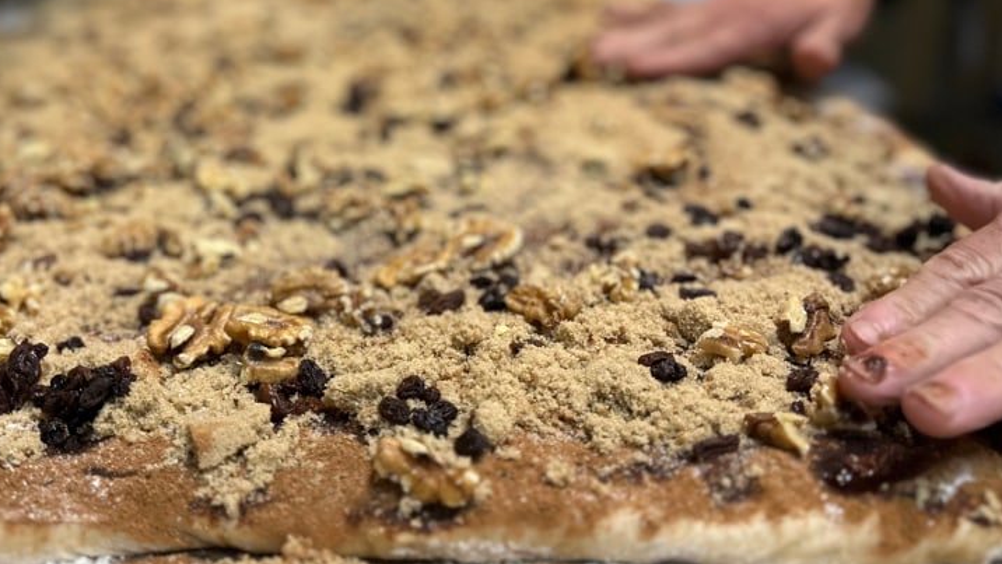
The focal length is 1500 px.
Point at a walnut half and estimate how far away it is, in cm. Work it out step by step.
Location: (424, 473)
Opposite edges: (377, 451), (473, 497)
Apparent span = sqrt((473 - 377)^2 + (497 - 451)^2) = 106 px
Actual span: about 2.7 cm
Distance from the camera = focal length * actual span / apparent span = 1500 * 2.7 / 106 = 38.2 cm
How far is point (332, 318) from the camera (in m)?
0.436
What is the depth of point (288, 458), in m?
0.392
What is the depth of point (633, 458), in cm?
38.6
